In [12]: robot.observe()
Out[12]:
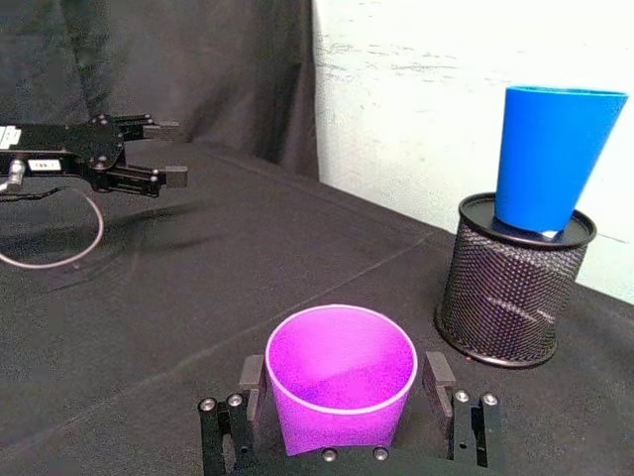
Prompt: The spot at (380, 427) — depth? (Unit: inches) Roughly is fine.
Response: Around 5 inches.

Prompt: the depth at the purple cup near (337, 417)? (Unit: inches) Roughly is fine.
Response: Close to 5 inches.

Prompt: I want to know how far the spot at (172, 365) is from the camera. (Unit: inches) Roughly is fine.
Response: Around 10 inches.

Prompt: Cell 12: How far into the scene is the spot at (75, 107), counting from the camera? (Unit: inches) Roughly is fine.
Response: That's 28 inches.

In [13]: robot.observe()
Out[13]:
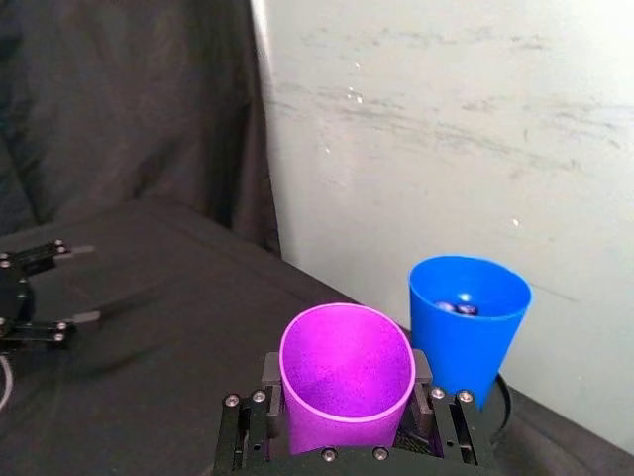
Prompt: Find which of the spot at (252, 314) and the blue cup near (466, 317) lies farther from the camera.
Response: I think the spot at (252, 314).

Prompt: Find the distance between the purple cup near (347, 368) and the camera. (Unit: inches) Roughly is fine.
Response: Approximately 7 inches.

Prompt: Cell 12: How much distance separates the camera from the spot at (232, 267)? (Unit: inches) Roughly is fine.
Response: 15 inches from the camera.

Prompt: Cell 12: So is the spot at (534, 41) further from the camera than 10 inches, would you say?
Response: yep

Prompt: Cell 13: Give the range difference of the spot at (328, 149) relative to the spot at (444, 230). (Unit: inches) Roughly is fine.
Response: It's 6 inches farther away.

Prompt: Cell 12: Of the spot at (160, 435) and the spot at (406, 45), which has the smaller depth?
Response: The spot at (160, 435), it seems.

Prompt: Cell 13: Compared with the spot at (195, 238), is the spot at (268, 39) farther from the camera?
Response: yep

